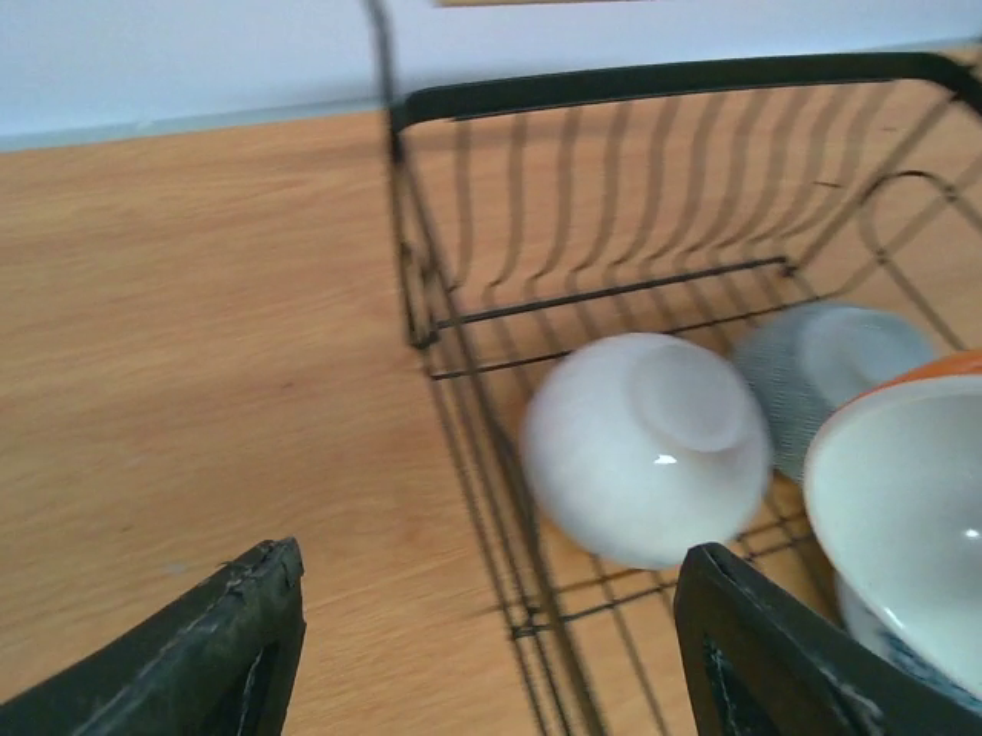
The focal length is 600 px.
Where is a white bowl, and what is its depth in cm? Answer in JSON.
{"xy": [646, 445], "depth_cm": 24.7}
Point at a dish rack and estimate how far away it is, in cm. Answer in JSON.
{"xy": [691, 200], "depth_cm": 45.8}
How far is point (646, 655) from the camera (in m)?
0.28
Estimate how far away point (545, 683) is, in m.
0.27
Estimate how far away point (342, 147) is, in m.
0.44
